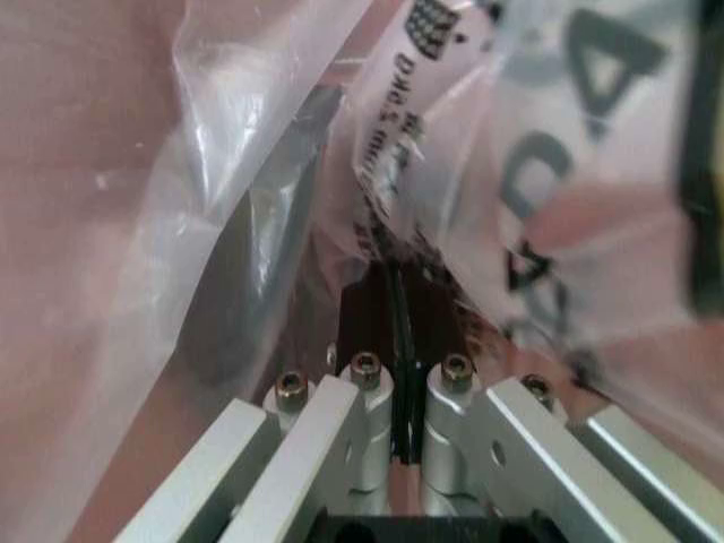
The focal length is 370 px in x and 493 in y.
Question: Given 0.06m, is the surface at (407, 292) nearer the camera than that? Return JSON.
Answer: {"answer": false}

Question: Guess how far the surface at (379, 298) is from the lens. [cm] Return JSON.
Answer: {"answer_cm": 11.6}

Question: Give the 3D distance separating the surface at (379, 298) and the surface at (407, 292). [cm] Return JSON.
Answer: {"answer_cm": 0.9}

